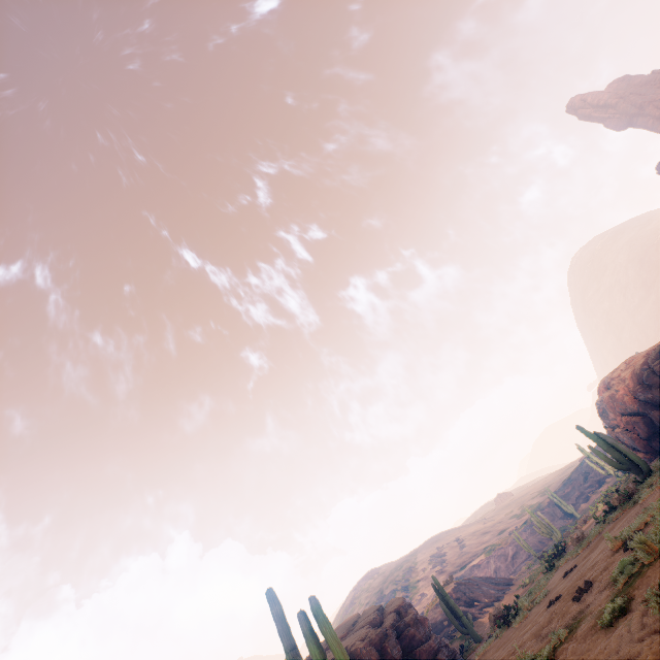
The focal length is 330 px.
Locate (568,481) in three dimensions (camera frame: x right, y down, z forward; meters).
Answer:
(40.92, 25.90, 56.56)

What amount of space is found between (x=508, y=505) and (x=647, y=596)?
287 ft

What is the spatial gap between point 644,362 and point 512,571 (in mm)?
42209

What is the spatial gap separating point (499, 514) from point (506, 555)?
2746 centimetres

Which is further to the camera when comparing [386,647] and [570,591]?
[386,647]

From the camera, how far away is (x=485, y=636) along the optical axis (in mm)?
17875

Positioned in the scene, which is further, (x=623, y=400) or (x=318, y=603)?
(x=623, y=400)

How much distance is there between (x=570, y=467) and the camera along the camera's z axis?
74.2 meters

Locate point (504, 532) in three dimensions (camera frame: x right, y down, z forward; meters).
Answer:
(30.69, 35.58, 57.94)

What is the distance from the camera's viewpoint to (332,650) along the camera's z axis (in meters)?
6.18

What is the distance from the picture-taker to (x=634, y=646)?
3719mm

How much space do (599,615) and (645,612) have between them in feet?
5.86

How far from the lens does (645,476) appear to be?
43.7 feet

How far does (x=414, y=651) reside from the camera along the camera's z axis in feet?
50.3

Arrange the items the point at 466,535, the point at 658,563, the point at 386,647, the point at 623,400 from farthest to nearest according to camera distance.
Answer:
the point at 466,535
the point at 623,400
the point at 386,647
the point at 658,563

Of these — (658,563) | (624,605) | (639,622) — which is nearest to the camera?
(639,622)

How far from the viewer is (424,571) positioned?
61.8 meters

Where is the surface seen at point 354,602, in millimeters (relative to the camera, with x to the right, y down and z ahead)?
(5223, 58789, 71125)

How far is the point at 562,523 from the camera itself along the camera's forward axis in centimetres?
5062

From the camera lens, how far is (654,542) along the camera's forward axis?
5.91m

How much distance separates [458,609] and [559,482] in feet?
210

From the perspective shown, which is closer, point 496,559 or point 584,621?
point 584,621

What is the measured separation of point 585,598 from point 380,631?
12275 mm
